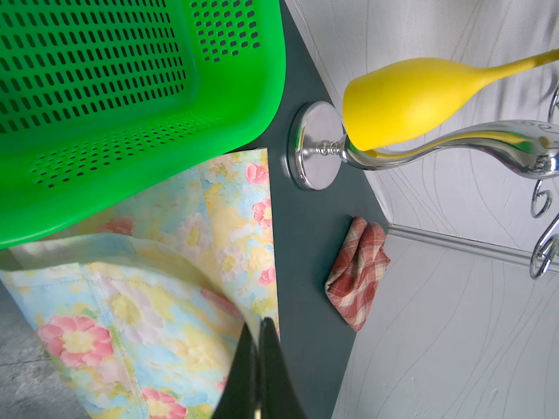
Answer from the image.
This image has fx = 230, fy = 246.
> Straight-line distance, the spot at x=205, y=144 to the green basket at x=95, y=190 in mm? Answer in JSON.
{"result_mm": 75}
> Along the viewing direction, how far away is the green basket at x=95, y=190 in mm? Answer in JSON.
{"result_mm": 119}
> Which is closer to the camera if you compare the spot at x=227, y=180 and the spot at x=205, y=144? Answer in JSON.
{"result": "spot at x=205, y=144"}
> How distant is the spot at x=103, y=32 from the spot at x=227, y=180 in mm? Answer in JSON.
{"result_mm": 172}
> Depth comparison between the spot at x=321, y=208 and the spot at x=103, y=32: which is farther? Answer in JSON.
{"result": "spot at x=321, y=208"}
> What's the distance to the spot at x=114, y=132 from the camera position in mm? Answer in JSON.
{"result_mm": 178}
